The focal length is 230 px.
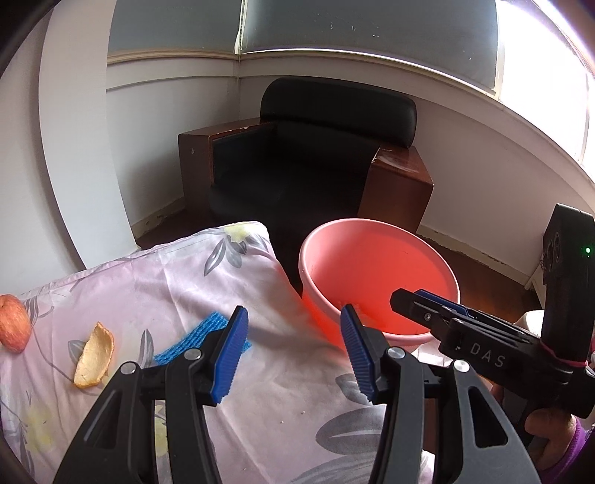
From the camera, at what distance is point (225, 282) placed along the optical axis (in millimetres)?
280

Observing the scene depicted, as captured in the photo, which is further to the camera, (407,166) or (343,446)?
(407,166)

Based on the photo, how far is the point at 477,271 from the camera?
3.610ft

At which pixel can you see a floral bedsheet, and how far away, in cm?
(149,290), 25.0 cm

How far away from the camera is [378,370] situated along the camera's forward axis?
71 millimetres

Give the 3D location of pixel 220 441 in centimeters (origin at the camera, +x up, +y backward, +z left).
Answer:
(-16.2, -13.8, 6.4)

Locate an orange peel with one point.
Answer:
[95,356]

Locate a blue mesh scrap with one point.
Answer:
(203,337)

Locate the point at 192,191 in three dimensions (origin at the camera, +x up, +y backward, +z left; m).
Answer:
(0.255, -0.863, 0.430)

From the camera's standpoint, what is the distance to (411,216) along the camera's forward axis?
56.5cm

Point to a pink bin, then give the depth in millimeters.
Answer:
(376, 268), 390 millimeters

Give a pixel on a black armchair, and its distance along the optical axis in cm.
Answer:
(316,160), 102.5 cm

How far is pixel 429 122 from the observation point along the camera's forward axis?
912mm

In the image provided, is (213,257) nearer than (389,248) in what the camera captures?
Yes

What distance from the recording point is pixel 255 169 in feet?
3.084

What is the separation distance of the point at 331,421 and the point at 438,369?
0.139 metres

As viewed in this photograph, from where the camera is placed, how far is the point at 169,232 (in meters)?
1.124

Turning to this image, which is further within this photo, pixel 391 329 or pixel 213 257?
pixel 391 329

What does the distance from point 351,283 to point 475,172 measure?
44.95 inches

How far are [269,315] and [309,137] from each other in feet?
3.238

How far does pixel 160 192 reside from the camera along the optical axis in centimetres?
113.8

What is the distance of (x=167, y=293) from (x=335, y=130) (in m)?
1.030

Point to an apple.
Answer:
(13, 322)
